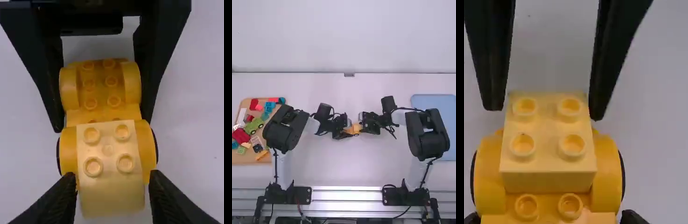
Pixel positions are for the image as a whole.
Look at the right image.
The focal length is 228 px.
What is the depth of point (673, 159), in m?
0.12
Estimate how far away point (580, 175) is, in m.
0.08
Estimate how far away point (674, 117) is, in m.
0.14
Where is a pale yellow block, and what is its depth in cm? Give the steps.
Position in the image: (546, 128)
Endpoints: (548, 93), (548, 192)
Size in the image = 192 − 93 = 99 px
Real size ≈ 3.9 cm
Depth = focal length × real size ÷ size in the image = 228 × 3.9 ÷ 99 = 9.0 cm
